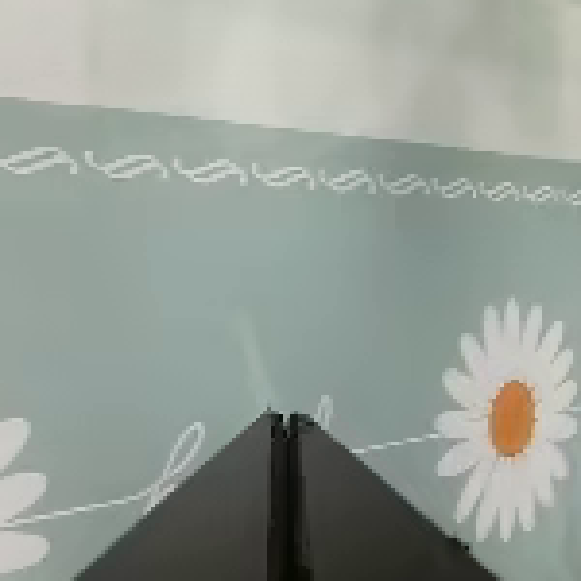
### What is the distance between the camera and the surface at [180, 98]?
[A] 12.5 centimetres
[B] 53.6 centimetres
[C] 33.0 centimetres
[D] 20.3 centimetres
[C] 33.0 centimetres

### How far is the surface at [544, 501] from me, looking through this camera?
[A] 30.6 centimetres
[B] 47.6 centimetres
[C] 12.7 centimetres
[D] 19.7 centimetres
[B] 47.6 centimetres

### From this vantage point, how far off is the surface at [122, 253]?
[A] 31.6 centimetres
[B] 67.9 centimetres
[A] 31.6 centimetres

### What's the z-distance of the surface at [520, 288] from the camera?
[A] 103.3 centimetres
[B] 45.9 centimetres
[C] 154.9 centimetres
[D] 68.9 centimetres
[B] 45.9 centimetres

